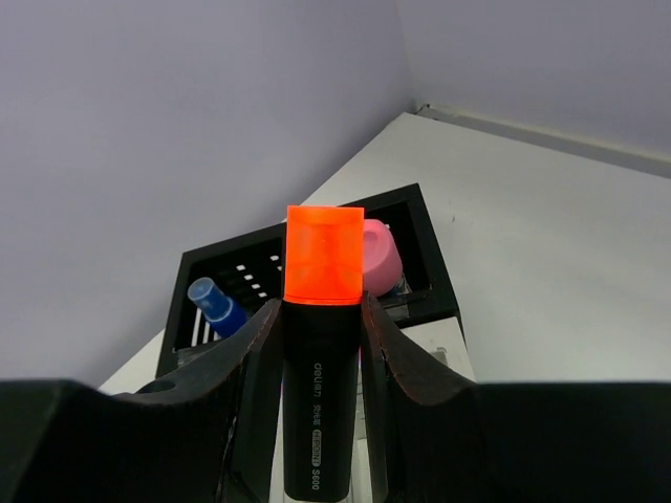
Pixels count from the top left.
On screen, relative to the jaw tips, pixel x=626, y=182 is higher.
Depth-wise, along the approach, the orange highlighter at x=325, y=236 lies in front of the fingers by 0.9 cm.
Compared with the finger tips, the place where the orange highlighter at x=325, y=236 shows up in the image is higher.
